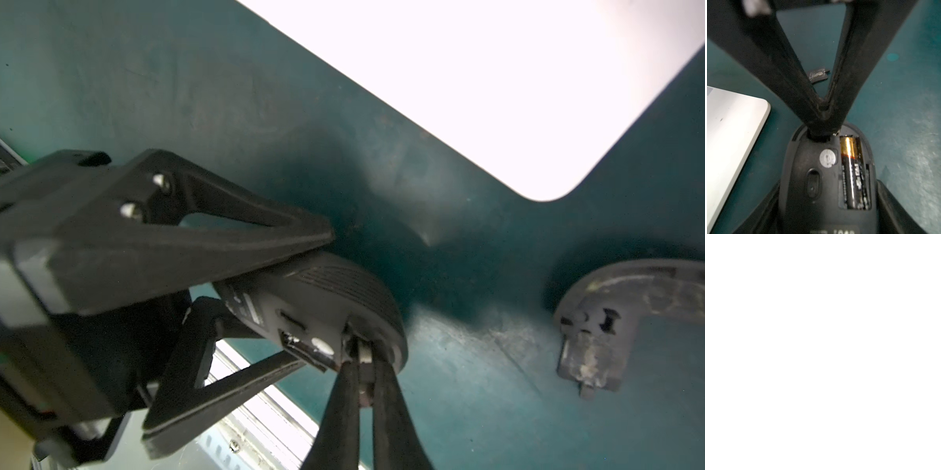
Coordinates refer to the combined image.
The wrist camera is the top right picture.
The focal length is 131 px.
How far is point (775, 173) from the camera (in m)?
0.115
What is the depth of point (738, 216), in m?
0.106
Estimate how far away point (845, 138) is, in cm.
8.2
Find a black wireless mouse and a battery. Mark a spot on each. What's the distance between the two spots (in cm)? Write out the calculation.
Black wireless mouse: at (816, 178), depth ≈ 7.1 cm
Battery: at (853, 172), depth ≈ 7.3 cm
Offset across the image ≈ 2.0 cm
Depth offset = 7.3 − 7.1 = 0.2 cm
Straight-line distance = √(offset across the image² + depth offset²) = √(2.0² + 0.2²) = 2.0 cm
